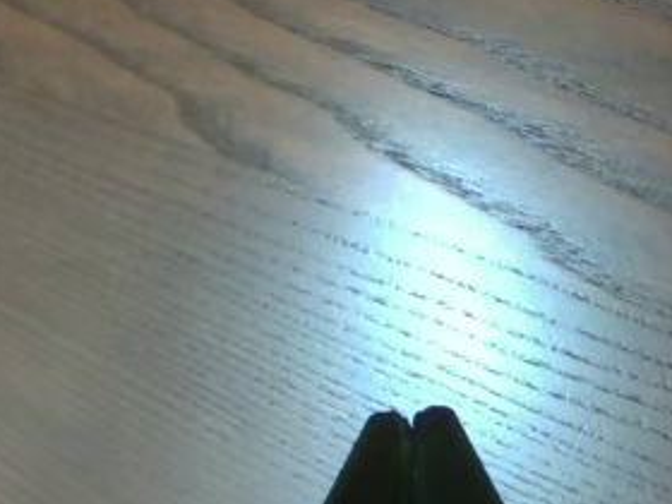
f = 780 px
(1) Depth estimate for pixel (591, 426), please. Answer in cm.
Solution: 16.3 cm
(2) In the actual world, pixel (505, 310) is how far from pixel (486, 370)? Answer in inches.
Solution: 0.6 in
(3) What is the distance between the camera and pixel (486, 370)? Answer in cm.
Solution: 17.1 cm
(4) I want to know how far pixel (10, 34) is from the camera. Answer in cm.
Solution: 20.7 cm
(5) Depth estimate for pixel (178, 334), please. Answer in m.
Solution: 0.217 m
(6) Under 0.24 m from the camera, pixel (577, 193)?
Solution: yes
